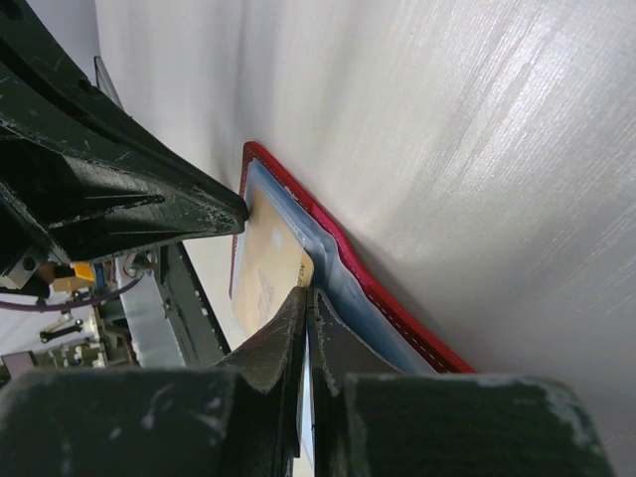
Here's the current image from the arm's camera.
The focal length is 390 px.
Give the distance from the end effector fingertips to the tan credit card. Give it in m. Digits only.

0.025

